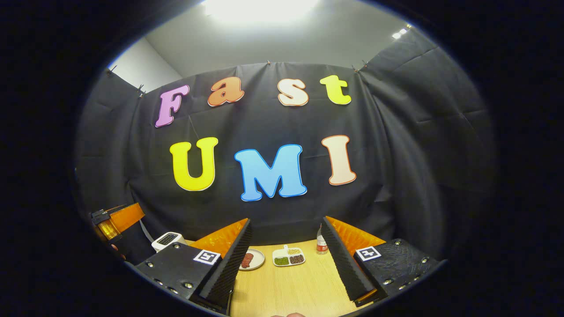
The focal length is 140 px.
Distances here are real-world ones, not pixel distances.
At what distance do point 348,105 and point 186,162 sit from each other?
3.274 ft

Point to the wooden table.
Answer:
(286,286)

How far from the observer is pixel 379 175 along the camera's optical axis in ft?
2.346

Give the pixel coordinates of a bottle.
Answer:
(321, 244)

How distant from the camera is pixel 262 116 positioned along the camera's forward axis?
2.225 ft

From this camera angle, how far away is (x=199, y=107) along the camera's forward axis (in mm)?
642

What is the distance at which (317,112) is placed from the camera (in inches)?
27.75

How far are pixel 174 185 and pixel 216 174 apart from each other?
299 mm

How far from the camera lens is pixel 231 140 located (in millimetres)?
664

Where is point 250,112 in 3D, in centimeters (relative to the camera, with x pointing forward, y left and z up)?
(67.2, 16.5, 28.5)

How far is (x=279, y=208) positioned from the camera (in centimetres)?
69.1

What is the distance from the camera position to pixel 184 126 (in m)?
0.635

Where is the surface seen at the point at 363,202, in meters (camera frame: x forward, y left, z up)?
(0.735, -0.495, -0.281)

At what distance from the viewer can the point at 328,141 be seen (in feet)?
2.305

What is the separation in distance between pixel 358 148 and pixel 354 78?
1.882ft

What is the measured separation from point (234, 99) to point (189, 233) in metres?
0.951
